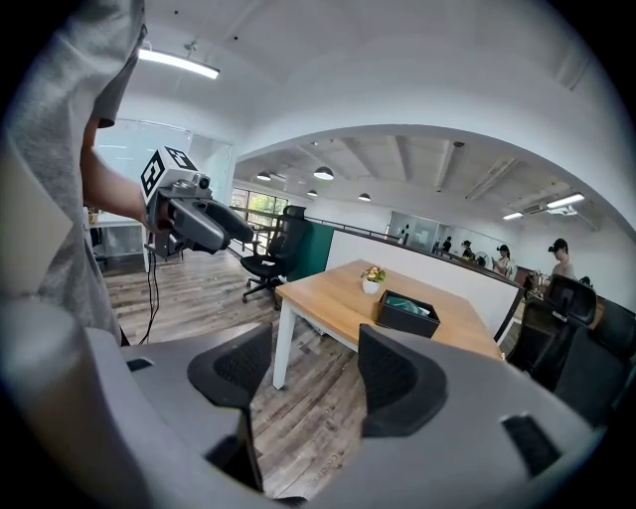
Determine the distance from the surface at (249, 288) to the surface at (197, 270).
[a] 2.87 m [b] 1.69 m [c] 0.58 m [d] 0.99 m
[d]
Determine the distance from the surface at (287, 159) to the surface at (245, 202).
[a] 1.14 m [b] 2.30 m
[b]
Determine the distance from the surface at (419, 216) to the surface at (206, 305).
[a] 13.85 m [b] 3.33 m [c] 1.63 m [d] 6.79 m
[d]
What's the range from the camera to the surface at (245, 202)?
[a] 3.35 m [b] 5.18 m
[b]
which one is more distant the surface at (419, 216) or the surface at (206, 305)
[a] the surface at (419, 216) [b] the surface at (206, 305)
[a]
